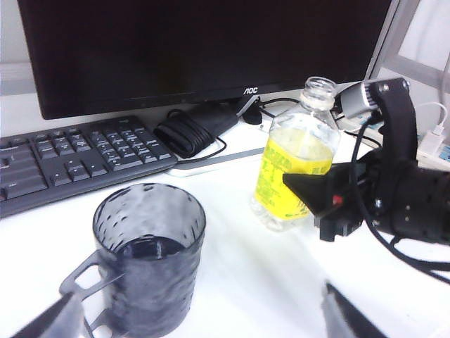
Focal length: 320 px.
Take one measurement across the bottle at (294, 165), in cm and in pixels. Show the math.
Real size ~ 17.4 cm
Edges: (273, 229), (323, 78)
Apparent size = sqrt((323 - 273)**2 + (229 - 78)**2) = 159 px
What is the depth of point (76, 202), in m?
0.354
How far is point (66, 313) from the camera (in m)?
0.085
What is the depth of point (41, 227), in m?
0.319
